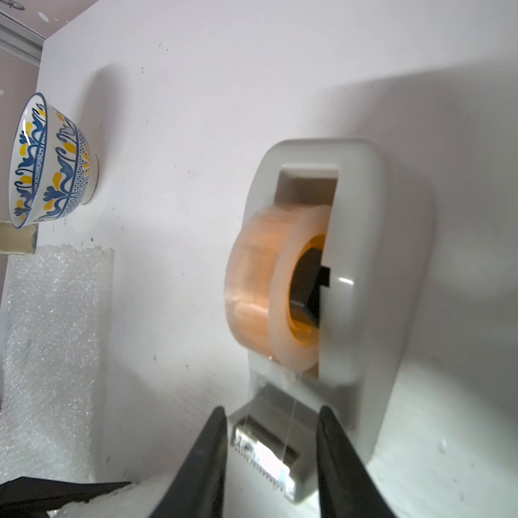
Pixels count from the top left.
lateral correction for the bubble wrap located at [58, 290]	left
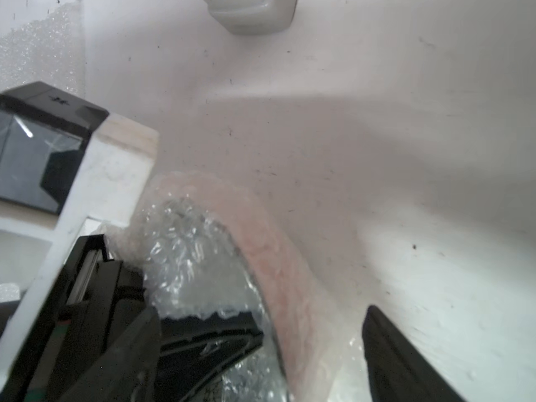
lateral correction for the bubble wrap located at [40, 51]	left
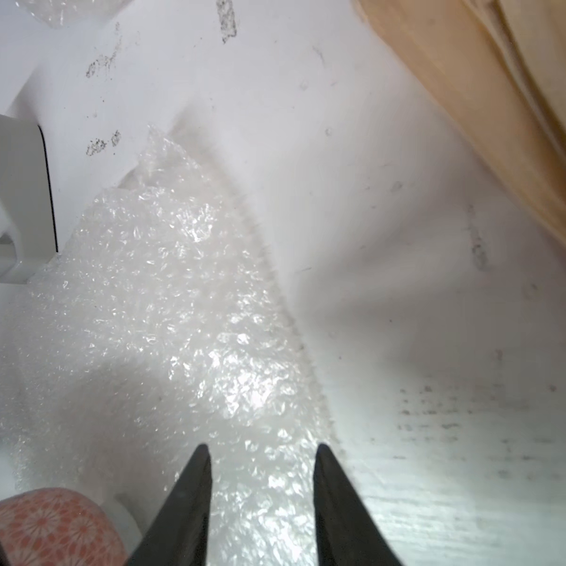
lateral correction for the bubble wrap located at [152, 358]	left
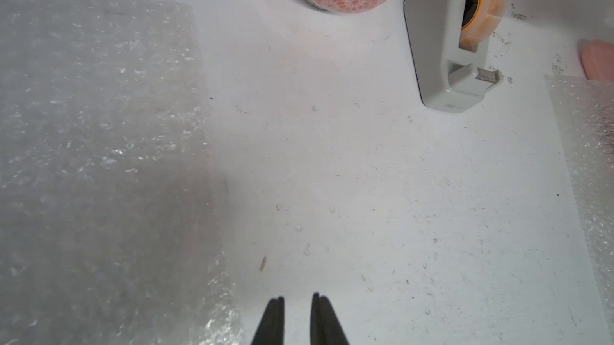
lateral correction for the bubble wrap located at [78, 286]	left
